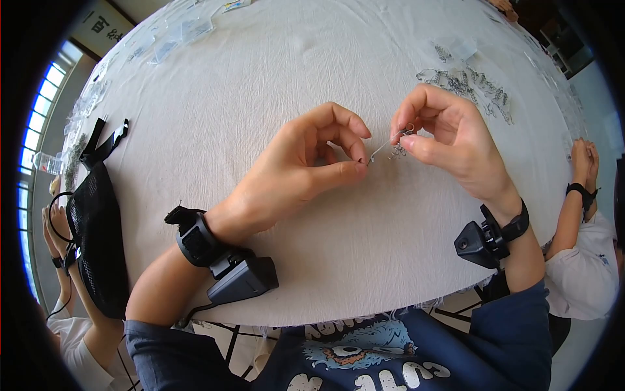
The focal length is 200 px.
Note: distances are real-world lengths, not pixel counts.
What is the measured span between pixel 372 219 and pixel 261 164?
11.4 centimetres

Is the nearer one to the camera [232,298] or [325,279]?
[232,298]

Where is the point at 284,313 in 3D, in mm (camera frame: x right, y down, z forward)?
(-41, 111, 178)

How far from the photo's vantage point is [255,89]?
20.3 centimetres

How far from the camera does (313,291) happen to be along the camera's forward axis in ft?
0.59

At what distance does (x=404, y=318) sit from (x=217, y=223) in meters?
0.30

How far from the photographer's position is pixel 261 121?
19.8 cm

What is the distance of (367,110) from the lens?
20.0 centimetres

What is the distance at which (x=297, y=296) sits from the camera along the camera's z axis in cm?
18.0

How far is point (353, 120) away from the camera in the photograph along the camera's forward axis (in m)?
0.15

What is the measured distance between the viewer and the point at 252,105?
0.20 meters

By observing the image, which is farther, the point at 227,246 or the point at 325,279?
the point at 325,279

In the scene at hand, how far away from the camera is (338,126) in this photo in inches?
6.32

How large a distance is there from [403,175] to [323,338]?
0.31 meters

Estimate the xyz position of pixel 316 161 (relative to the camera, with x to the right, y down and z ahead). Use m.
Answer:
(-0.008, -0.040, 0.188)

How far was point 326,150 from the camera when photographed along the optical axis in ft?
0.60

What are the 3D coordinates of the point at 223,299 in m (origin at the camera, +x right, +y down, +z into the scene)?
(-0.090, 0.085, 0.145)

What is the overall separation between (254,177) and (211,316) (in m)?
0.17

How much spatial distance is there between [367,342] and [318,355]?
0.10 metres

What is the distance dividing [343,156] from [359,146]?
28 millimetres
